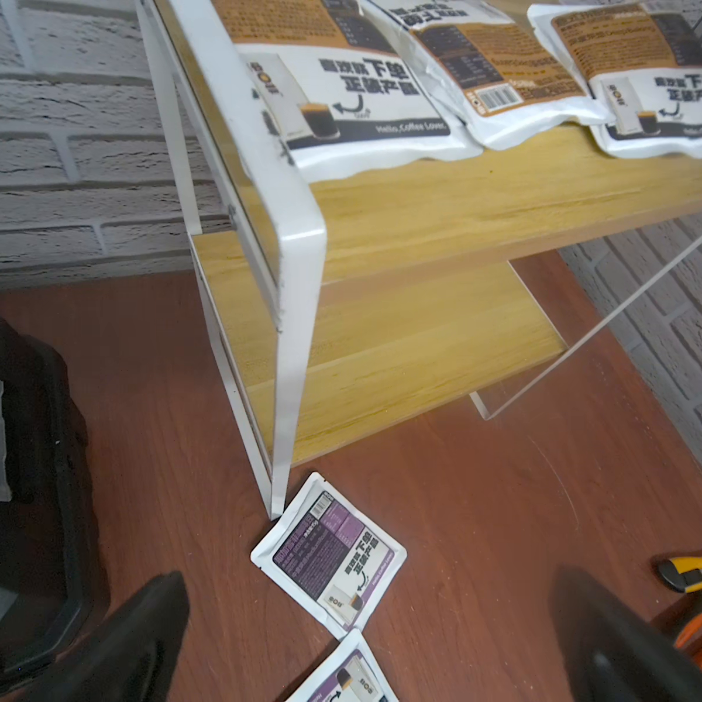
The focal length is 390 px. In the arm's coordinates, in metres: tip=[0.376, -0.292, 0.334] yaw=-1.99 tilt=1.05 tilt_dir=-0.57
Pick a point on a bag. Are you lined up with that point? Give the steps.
Bag: pixel (480, 64)
Spot straight below the gripper: (286, 614)
Error right in the image ≈ 0.040 m
Error up in the image ≈ 0.185 m
Image right, in the arm's axes = (cos(yaw), sin(yaw)) = (cos(-1.99), sin(-1.99)) = (-0.407, -0.913)
Image up, in the arm's axes = (-sin(yaw), cos(yaw)) = (0.913, -0.407)
Move = error right × image right + error up × image up = 0.040 × (-0.407, -0.913) + 0.185 × (0.913, -0.407) = (0.153, -0.112) m
Target = tip + move = (0.376, -0.292) + (0.153, -0.112) = (0.529, -0.404) m
Distance to move = √(0.153² + (-0.112)²) = 0.190 m
Lined up (within 0.02 m)? 0.190 ≥ 0.02, so no
